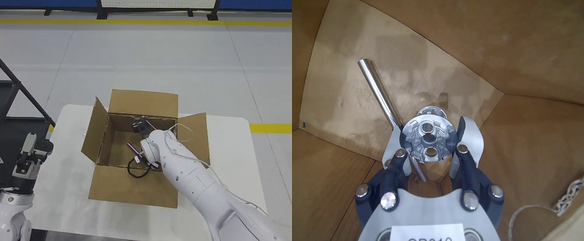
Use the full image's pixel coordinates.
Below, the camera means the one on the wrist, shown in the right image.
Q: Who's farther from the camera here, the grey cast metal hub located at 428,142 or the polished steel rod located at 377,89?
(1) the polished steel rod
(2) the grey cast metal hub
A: (1)
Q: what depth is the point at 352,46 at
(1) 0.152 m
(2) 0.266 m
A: (1)
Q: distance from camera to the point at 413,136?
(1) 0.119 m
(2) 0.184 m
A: (1)
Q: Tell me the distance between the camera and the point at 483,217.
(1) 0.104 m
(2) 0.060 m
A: (2)
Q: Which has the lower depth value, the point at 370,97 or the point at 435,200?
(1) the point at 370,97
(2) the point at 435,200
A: (2)
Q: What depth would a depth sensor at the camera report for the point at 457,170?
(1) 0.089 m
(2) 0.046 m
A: (1)
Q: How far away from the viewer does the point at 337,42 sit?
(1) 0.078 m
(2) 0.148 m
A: (2)
